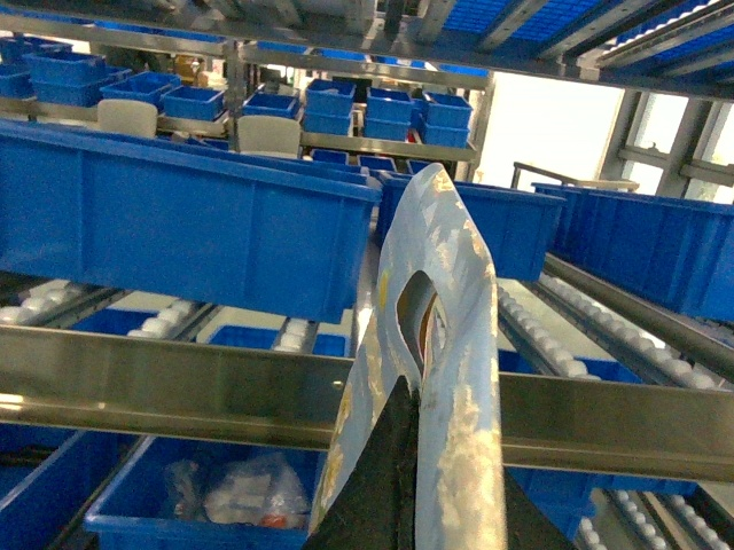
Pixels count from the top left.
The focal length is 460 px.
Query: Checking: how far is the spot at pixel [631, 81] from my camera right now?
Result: 1149mm
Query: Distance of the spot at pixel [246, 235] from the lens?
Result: 525mm
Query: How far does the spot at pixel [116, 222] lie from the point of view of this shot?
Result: 527mm
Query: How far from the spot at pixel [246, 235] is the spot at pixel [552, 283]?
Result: 674mm
